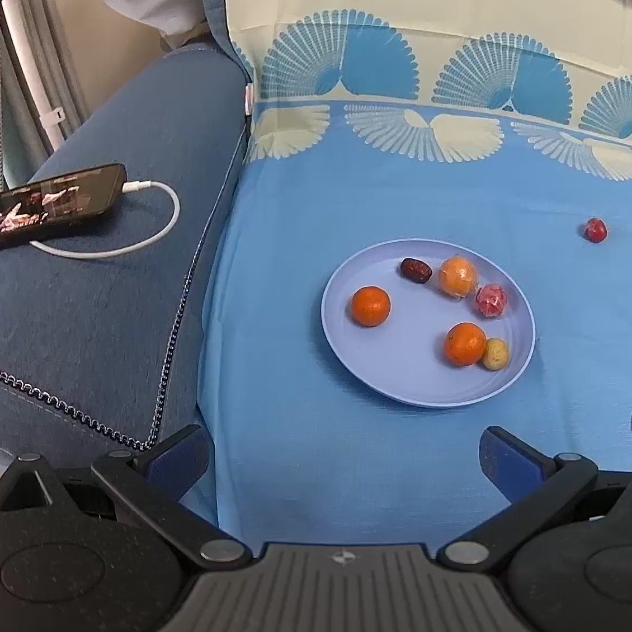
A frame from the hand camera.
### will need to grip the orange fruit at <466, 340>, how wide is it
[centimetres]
3.7 cm

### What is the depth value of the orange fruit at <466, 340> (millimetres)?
337 mm

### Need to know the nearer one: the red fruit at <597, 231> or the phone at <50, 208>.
the phone

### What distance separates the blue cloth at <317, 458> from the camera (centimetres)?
30.5 cm

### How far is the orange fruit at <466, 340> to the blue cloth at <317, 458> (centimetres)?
15.4 cm

